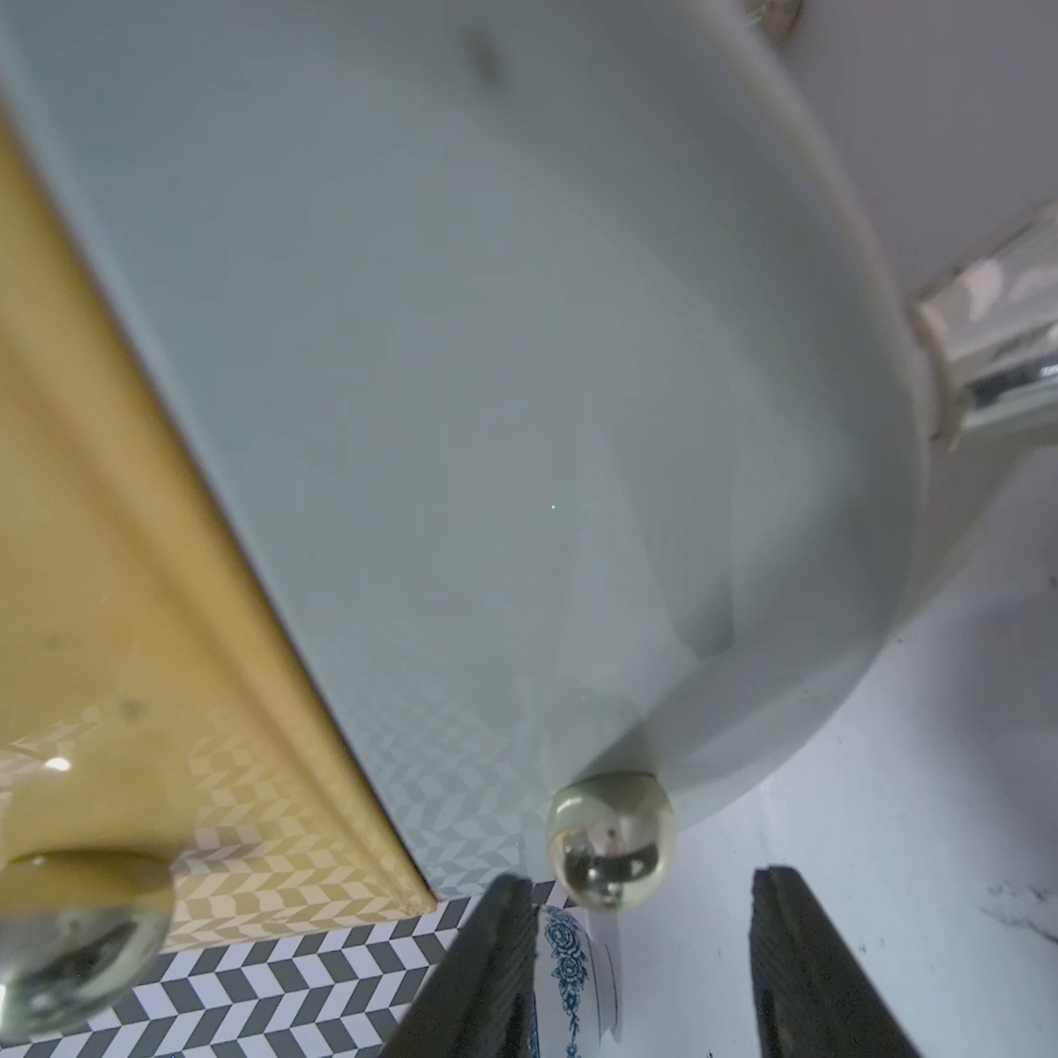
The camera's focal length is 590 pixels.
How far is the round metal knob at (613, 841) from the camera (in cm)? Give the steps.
Physical size ≈ 2.1 cm
Opposite edges: (548, 841), (674, 841)
Apparent size = 674 - 548 = 126 px
Depth = focal length · physical size / apparent size = 590 · 2.1 / 126 = 9.8 cm
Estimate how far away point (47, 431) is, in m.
0.043
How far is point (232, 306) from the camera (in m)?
0.041
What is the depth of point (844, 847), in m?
0.127
